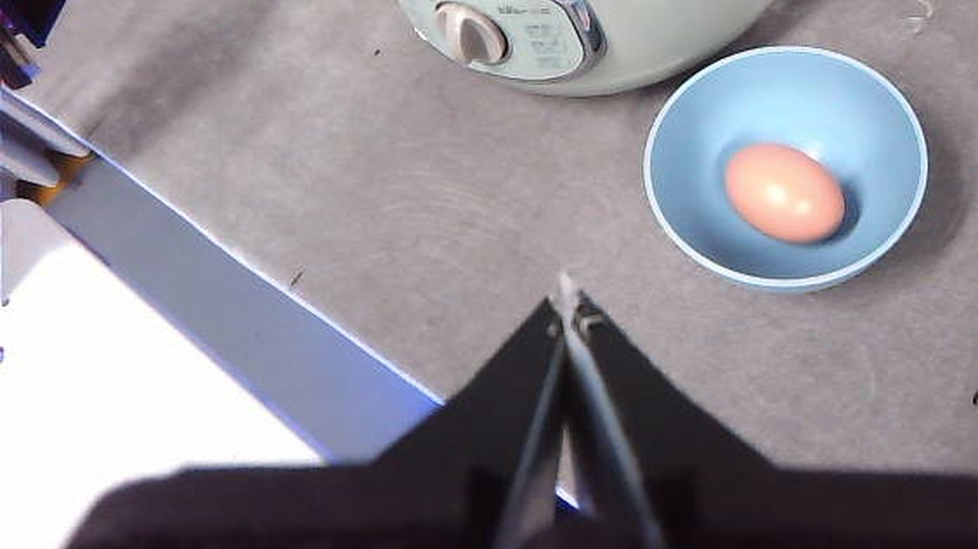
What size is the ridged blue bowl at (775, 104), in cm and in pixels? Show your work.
True size ~ 11.9 cm
Edge pixels: (644, 169), (926, 169)
Size in the image = 926 - 644 = 282 px
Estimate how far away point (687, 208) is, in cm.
37.5
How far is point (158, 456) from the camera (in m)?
0.424
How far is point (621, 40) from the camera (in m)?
0.380
